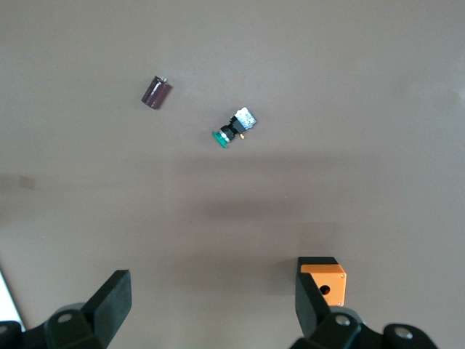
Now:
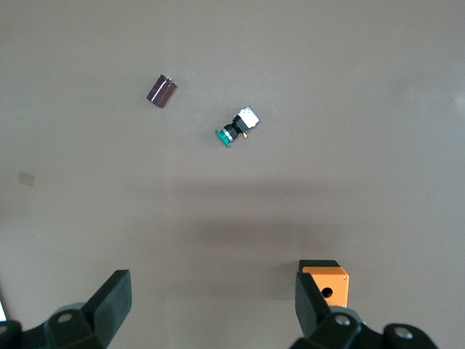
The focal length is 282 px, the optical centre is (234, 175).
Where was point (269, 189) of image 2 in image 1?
[267, 189]
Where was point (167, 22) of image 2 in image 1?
[159, 20]
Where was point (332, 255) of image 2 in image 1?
[330, 252]
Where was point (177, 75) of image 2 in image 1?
[172, 75]
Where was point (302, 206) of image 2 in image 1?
[301, 205]
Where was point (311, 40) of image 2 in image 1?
[309, 36]
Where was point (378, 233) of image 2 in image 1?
[376, 231]
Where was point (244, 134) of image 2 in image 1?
[241, 135]
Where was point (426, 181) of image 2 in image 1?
[427, 178]
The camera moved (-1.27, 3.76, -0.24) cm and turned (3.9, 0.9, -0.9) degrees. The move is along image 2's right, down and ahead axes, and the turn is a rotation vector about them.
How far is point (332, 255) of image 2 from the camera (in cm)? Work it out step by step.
In image 1: (330, 252)
Lens distortion: small
Corrected for the turn = (330, 252) rotated by (-3.9, -0.9, 0.9) degrees = (326, 274)
Shift in y = 274 - 255 = 19 px
Pixels from centre = 274 - 175 = 99 px
Depth = (focal length * move down - pixels from centre * move ahead) / shift = (282 * 3.76 - 99 * (-0.24)) / 19 = (1060.32 - (-23.76)) / 19 = 1084.08 / 19 = 57.1 cm
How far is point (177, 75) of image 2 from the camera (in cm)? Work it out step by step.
In image 1: (172, 75)
Lens distortion: small
Corrected for the turn = (172, 75) rotated by (-3.9, -0.9, 0.9) degrees = (170, 95)
Shift in y = 95 - 75 = 20 px
Pixels from centre = 95 - 175 = -80 px
Depth = (focal length * move down - pixels from centre * move ahead) / shift = (282 * 3.76 - (-80) * (-0.24)) / 20 = (1060.32 - 19.2) / 20 = 1041.12 / 20 = 52.1 cm
